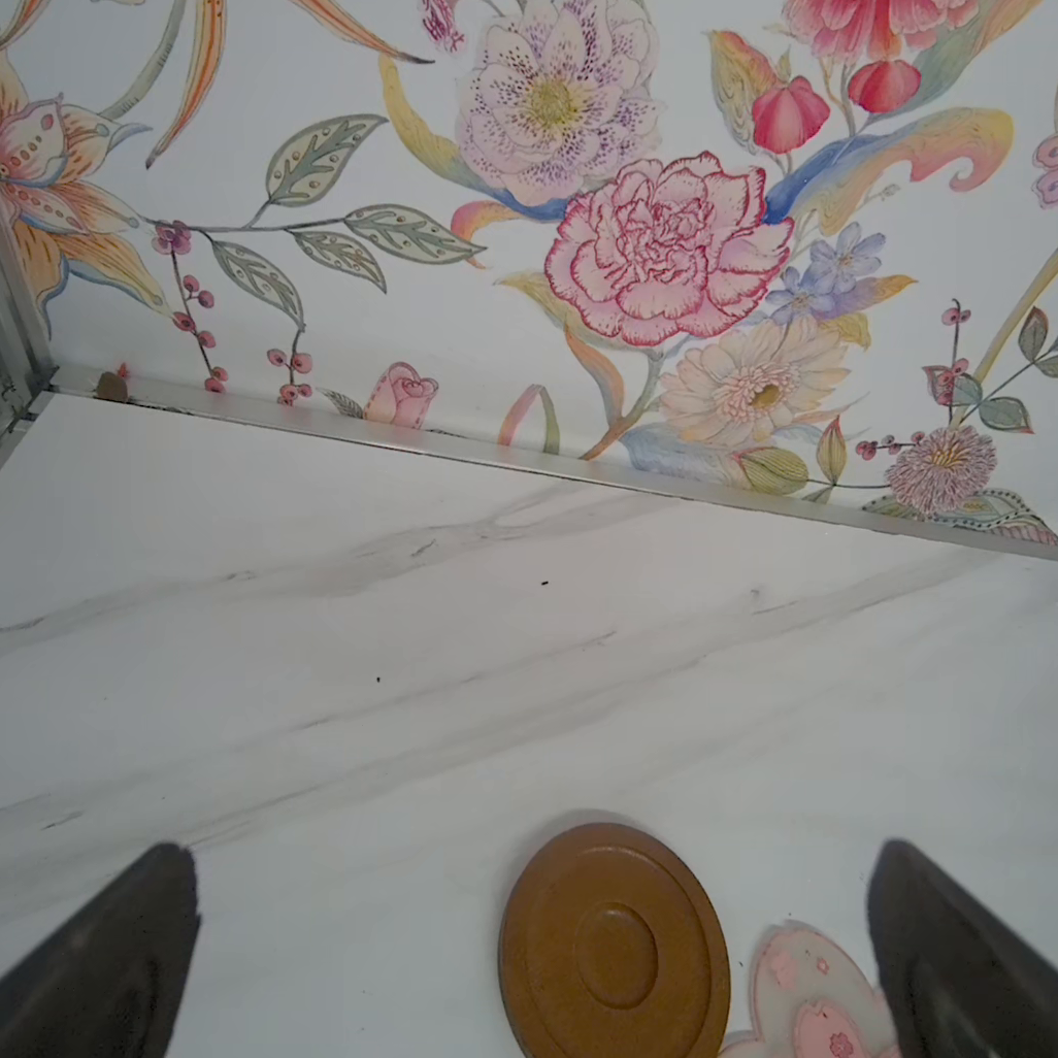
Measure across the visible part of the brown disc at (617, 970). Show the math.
Actual span ≈ 10.9 cm
Edge pixels: (499, 970), (728, 970)
Span in pixels = 728 - 499 = 229 px
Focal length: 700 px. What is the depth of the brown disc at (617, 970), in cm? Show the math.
Distance = focal length × actual span / span in pixels = 700 × 10.9 / 229 = 33.3 cm
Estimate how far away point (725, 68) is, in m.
0.393
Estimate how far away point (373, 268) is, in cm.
47.5
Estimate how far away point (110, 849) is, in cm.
31.8
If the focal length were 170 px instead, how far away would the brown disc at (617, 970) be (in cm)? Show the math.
Distance = focal length × actual span / span in pixels = 170 × 10.9 / 229 = 8.1 cm
